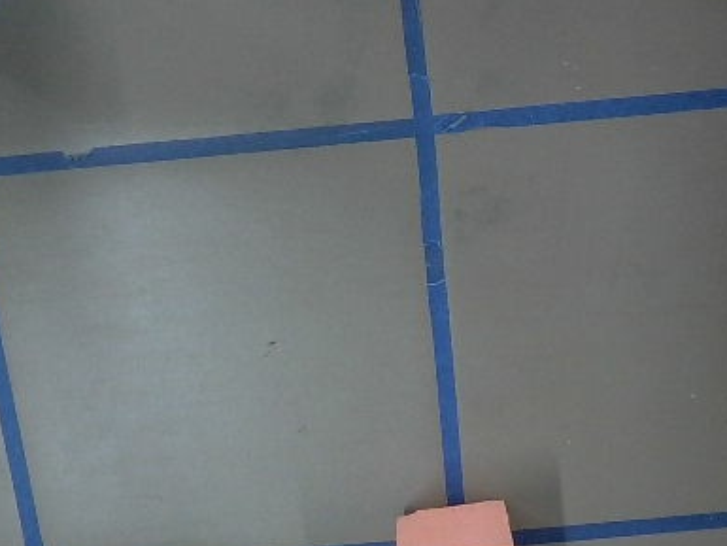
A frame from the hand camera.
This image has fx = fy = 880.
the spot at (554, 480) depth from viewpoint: 49 cm
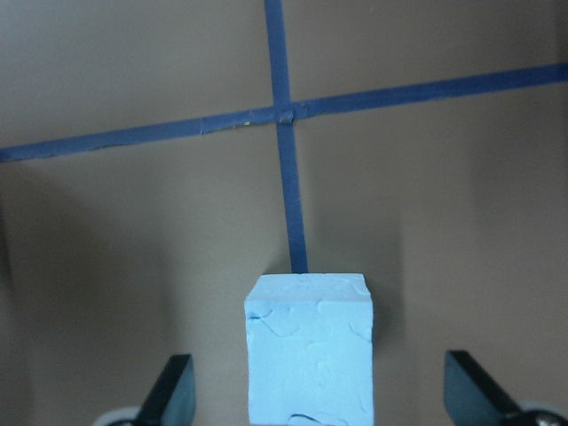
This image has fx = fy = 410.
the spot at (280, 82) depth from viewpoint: 23 cm
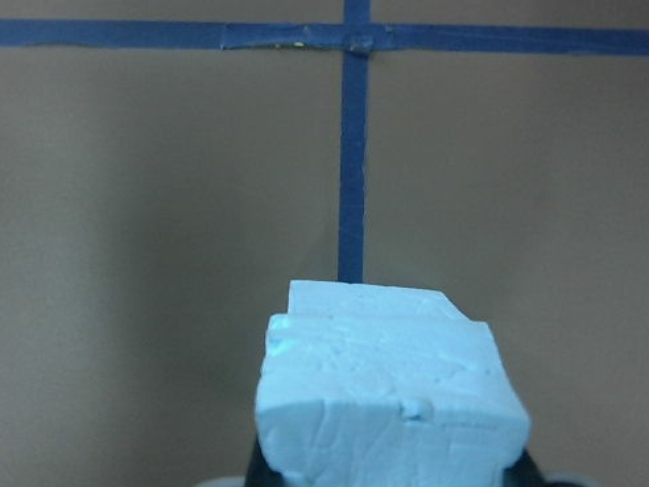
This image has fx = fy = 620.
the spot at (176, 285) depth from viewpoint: 25 cm
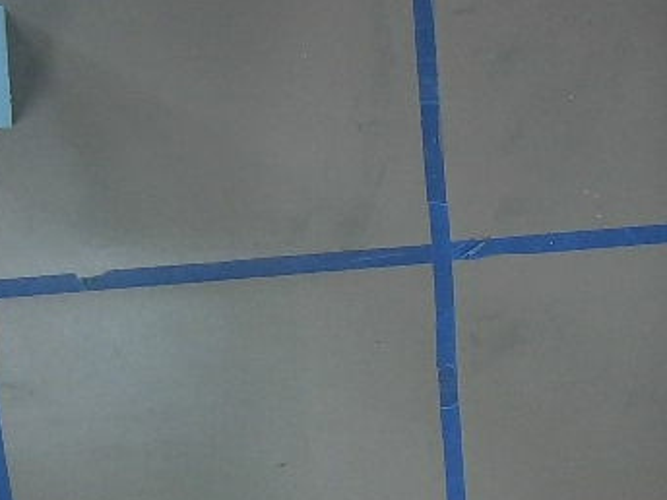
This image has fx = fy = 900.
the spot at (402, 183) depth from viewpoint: 46 cm
